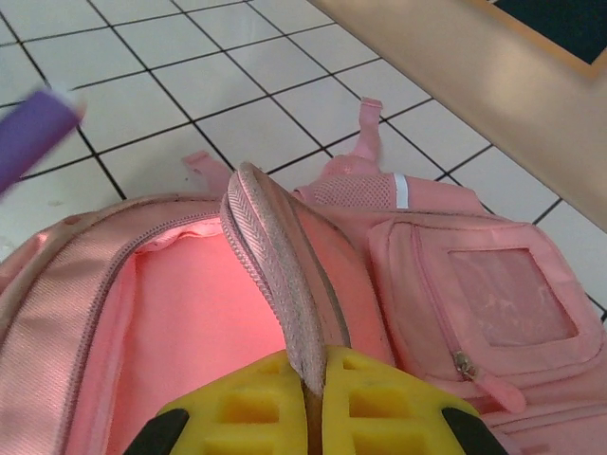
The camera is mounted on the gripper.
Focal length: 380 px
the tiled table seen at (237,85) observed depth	43.9 cm
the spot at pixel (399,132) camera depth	44.4 cm
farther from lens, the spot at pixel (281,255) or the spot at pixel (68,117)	the spot at pixel (68,117)
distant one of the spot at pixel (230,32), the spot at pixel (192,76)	the spot at pixel (230,32)
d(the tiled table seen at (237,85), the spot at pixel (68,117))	34.9 cm
